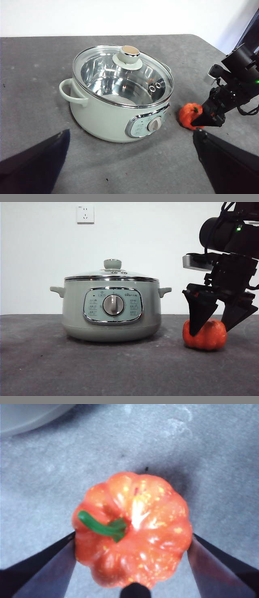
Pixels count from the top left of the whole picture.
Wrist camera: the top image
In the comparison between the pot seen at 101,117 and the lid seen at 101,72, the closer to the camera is the pot.
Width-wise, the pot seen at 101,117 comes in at 23.4 cm.
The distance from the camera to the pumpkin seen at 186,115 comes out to 51.2 cm.
